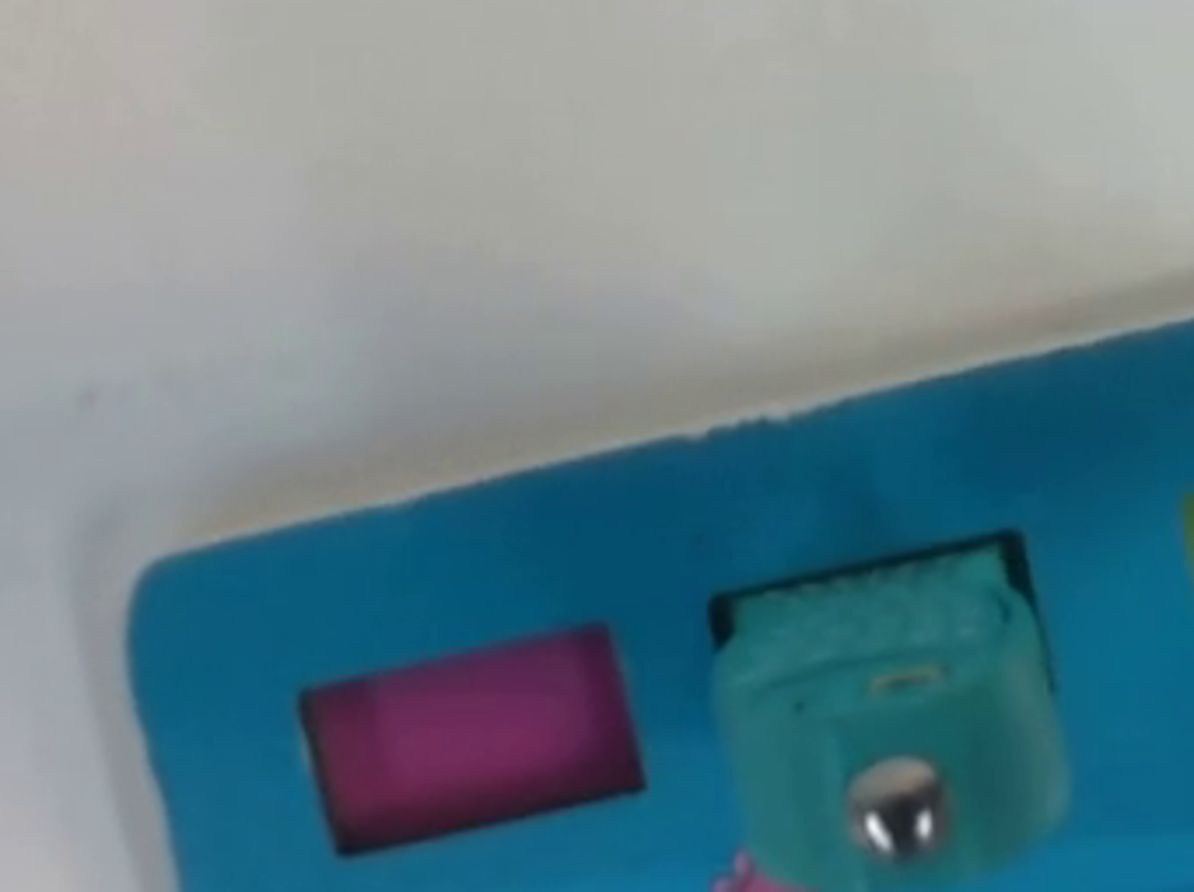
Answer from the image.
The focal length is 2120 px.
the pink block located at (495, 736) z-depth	17.1 cm
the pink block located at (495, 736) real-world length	2.6 cm
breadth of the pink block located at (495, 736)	1.4 cm
